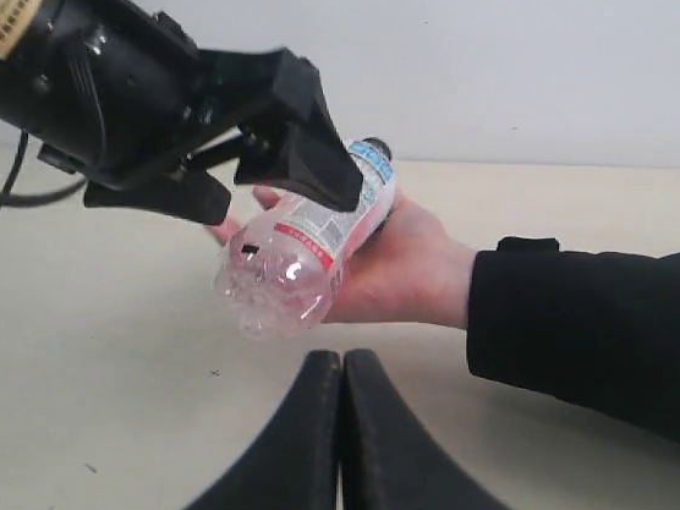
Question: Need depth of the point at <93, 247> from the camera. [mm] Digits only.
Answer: 672

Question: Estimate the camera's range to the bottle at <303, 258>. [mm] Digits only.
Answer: 301

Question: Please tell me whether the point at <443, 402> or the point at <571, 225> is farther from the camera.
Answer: point at <571, 225>

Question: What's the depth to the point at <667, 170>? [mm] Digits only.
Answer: 638

